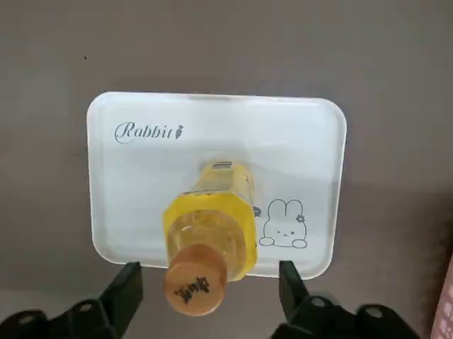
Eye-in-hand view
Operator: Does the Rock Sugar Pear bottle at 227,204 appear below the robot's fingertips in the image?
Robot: No.
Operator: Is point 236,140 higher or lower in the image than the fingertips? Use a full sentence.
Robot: Point 236,140 is higher in the image.
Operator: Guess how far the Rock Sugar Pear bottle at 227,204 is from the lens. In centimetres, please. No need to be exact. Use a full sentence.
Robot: The estimated depth of the Rock Sugar Pear bottle at 227,204 from the camera is 17 cm.
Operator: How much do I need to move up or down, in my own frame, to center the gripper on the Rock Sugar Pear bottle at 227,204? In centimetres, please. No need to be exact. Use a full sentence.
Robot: In tool coordinates, the vertical delta from the gripper's pointing axis to the Rock Sugar Pear bottle at 227,204 is 3 cm up.
